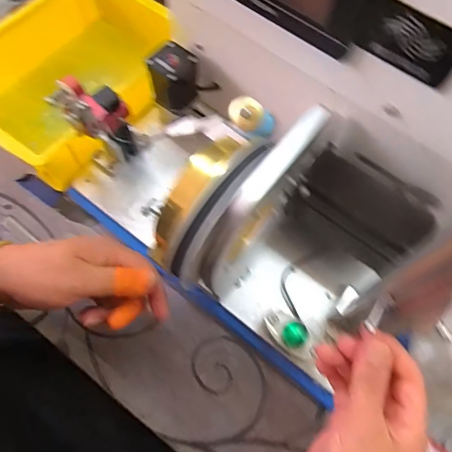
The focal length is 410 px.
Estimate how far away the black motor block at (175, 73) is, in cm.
45.1
